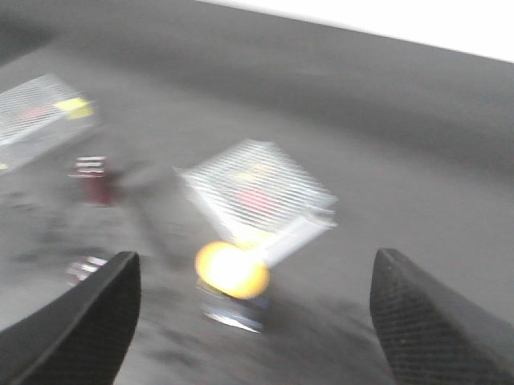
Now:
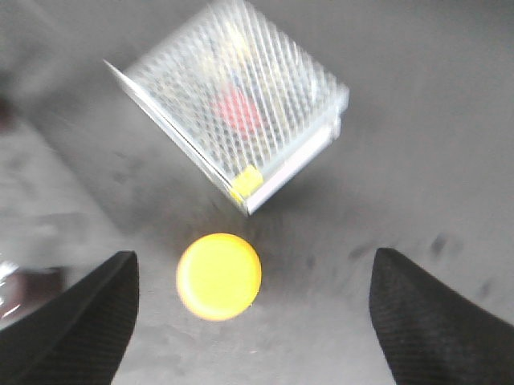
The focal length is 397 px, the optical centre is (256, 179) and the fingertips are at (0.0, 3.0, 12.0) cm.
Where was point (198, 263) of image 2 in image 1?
[217, 260]
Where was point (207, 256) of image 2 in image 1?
[224, 258]
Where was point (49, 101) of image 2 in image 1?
[142, 190]
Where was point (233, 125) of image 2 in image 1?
[252, 207]
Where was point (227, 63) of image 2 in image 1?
[251, 174]
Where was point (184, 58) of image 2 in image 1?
[223, 169]
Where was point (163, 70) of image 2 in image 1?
[209, 174]
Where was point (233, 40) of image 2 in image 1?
[257, 162]
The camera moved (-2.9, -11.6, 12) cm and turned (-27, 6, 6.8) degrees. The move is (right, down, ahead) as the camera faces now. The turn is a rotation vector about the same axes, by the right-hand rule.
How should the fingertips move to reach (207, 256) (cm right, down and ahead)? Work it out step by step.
Match in image 1: (224, 258)
Lens distortion: small
Corrected for the turn = (224, 258) rotated by (27, -6, -6.8) degrees = (178, 73)
Parallax in y = 73 - 256 = -183 px
Pixels from centre = 73 - 179 = -106 px
Depth = (focal length * move down - pixels from centre * move ahead) / parallax = (397 * (-11.6) - (-106) * 12) / (-183) = (-4605.2 - (-1272)) / (-183) = -3333.2 / (-183) = 18.2 cm
Right of the camera = (x - centre x) * depth / focal length = (207 - 256) * 18.2 / 397 = -2.2 cm
Down from the camera = (y - centre y) * depth / focal length = (256 - 179) * 18.2 / 397 = 3.5 cm
Offset = (right, down, depth) - fingertips = (-2.2, 3.5, 18.2) - (0.0, 3.0, 12.0) = (-2.2, 0.5, 6.2) cm
Would the fingertips close on that exact spot? no
